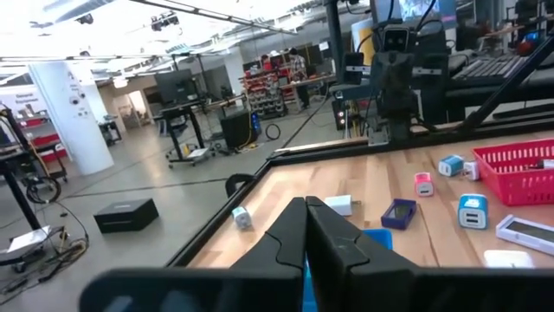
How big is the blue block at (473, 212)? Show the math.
Real span: about 4.5 cm
Edges: (473, 194), (473, 228)
Apparent span = 228 - 194 = 34 px
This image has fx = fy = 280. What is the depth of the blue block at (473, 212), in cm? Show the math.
Depth = focal length * real span / apparent span = 280 * 4.5 / 34 = 37.1 cm
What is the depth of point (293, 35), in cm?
489.8
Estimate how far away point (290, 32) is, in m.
4.812
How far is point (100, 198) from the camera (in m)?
3.689
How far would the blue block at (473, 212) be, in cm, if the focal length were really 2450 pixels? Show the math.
Depth = focal length * real span / apparent span = 2450 * 4.5 / 34 = 324.3 cm
